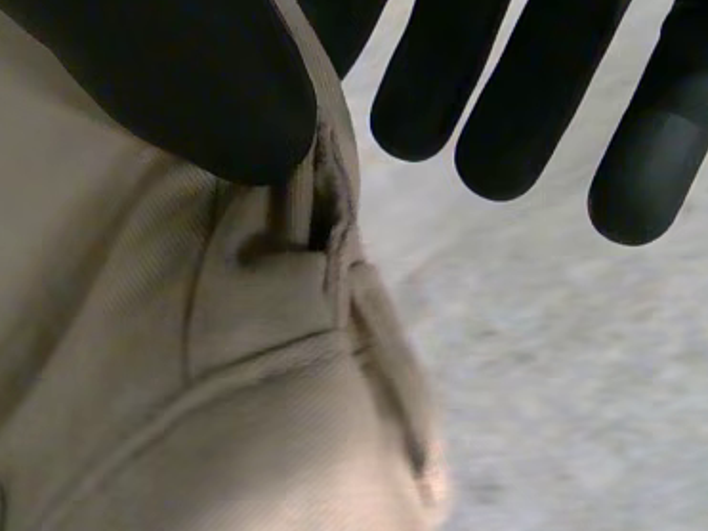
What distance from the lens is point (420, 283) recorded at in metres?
0.719

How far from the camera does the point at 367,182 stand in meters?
0.755

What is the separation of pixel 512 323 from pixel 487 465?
0.417 ft

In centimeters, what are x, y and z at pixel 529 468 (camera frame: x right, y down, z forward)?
(15.3, 17.6, 65.5)

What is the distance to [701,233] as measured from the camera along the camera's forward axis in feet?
1.961

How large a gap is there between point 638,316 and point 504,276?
122 millimetres

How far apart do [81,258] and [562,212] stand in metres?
0.593

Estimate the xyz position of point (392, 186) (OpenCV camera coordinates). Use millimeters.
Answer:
(38, -79, 741)

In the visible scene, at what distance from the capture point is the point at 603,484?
623 mm

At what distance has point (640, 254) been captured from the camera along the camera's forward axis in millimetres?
620

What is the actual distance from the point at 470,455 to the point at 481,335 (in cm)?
10.8

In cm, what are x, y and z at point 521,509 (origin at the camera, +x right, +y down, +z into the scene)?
(14.6, 21.0, 65.6)

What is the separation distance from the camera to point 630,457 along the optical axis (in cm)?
61.4

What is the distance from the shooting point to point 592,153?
2.113 ft

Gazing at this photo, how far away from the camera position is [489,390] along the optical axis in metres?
0.678

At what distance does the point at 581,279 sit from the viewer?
644 millimetres
